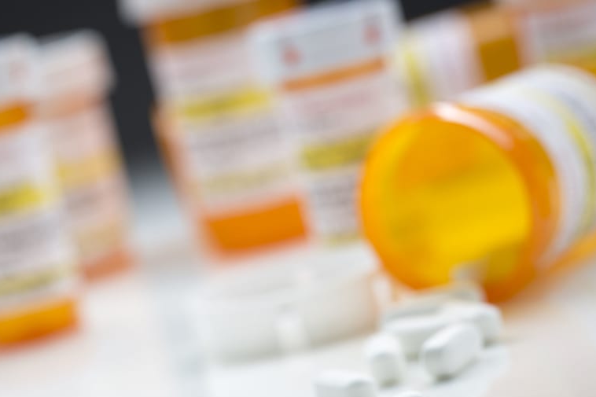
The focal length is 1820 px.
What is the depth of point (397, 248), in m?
0.404
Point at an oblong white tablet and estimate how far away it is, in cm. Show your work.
Location: (432, 300)
Opposite edges: (381, 315), (481, 287)
Size in pixels = √((481 - 381)² + (315 - 287)²) = 104 px
Real size ≈ 2.2 cm
Distance = focal length · real size / size in pixels = 1820 · 2.2 / 104 = 38.5 cm
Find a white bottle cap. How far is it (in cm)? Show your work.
Location: (288, 306)
Opposite edges: (196, 327), (383, 285)
Size in pixels = √((383 - 196)² + (327 - 285)²) = 192 px
Real size ≈ 4.2 cm
Distance = focal length · real size / size in pixels = 1820 · 4.2 / 192 = 39.8 cm
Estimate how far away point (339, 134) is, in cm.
43.9
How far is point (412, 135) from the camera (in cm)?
40.7
